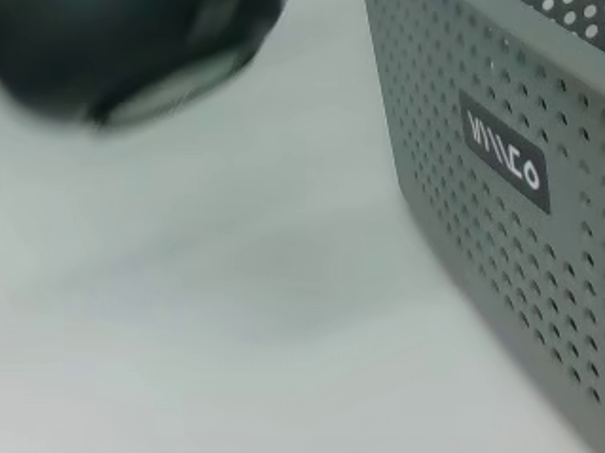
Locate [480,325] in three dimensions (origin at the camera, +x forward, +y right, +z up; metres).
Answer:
(0.453, 0.068, -0.038)

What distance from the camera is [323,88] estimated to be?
636mm

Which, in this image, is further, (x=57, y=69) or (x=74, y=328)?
(x=74, y=328)

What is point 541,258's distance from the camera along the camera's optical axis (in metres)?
0.365

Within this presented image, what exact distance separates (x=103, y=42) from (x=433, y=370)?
0.195 m

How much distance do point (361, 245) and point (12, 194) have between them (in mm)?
205

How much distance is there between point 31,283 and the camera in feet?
1.746

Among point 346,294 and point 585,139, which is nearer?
point 585,139

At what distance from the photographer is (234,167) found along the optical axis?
1.915 ft

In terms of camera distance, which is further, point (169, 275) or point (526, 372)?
point (169, 275)

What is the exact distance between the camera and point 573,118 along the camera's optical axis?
1.022ft

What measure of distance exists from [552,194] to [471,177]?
6.4cm

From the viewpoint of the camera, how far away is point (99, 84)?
0.319 meters

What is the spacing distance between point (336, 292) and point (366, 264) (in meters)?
0.021

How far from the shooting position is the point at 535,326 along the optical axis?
1.282 feet

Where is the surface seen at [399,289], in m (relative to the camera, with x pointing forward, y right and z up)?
(0.481, 0.039, -0.026)

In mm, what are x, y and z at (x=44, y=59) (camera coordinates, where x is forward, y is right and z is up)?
(313, -71, 46)

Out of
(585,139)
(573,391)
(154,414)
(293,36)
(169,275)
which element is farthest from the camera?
(293,36)

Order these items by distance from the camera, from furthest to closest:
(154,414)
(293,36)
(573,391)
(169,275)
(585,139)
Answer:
(293,36) > (169,275) > (154,414) > (573,391) > (585,139)

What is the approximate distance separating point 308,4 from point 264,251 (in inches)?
10.43

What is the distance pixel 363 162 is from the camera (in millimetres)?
566

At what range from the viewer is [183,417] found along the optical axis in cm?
44.1

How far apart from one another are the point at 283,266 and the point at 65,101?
201mm
